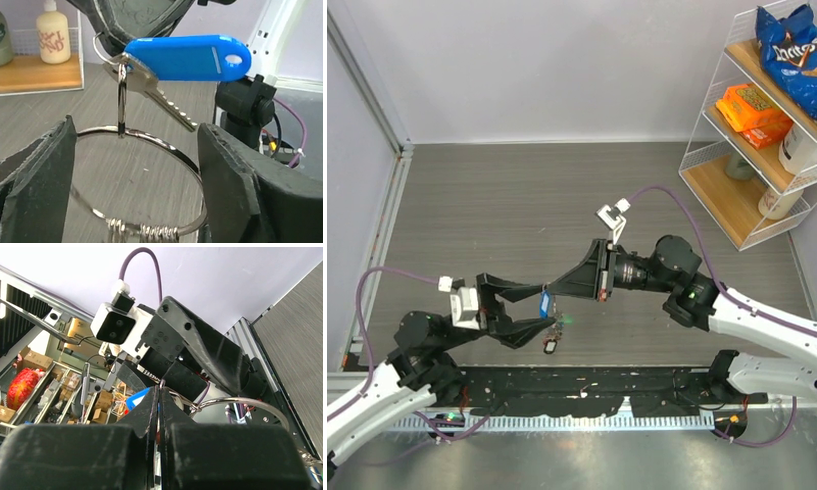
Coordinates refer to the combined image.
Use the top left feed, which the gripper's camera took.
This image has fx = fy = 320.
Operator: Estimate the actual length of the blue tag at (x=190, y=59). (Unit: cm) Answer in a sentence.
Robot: Measured along its longest side, the blue tag at (x=190, y=59) is about 4.3 cm.
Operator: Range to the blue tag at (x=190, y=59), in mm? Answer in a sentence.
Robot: The distance from the camera to the blue tag at (x=190, y=59) is 120 mm.
